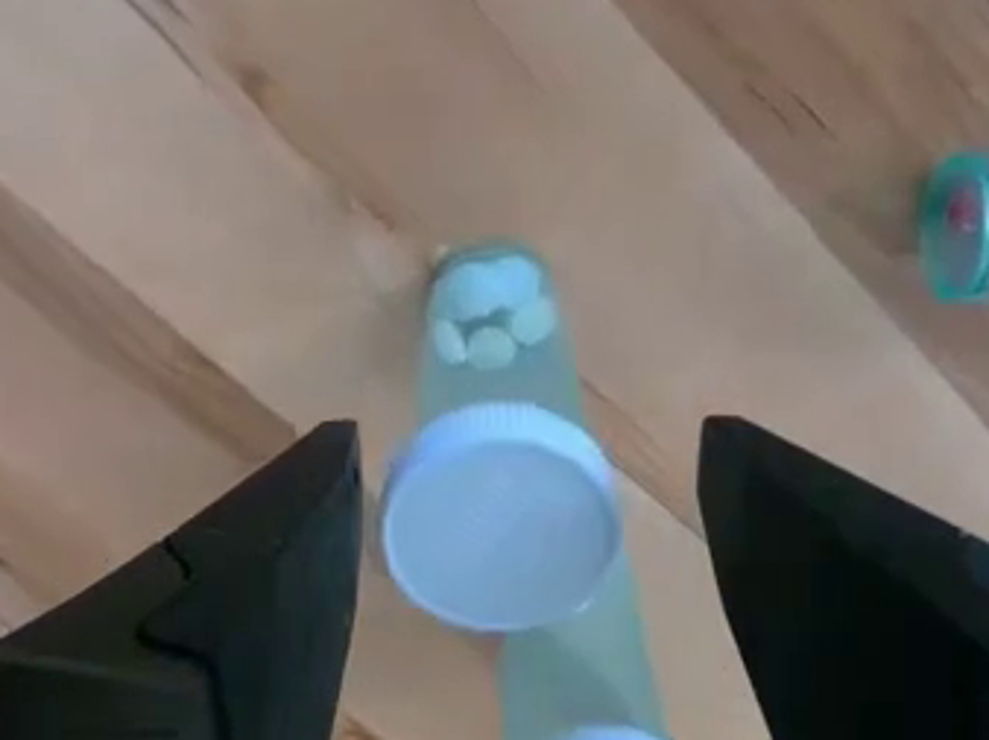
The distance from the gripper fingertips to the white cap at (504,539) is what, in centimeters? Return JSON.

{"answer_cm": 1.2}

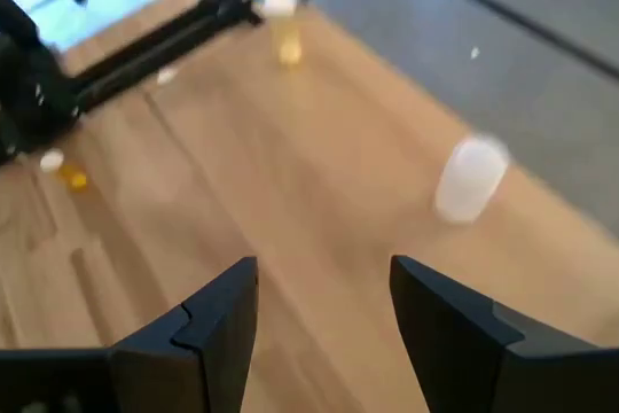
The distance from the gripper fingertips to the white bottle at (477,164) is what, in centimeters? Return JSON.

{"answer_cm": 15.5}

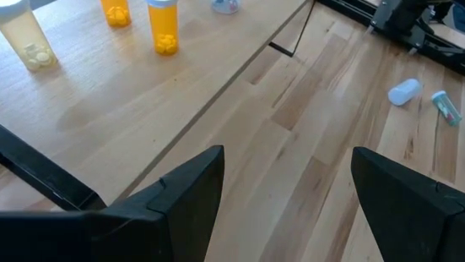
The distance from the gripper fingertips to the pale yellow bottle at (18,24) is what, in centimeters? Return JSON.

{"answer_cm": 21.8}

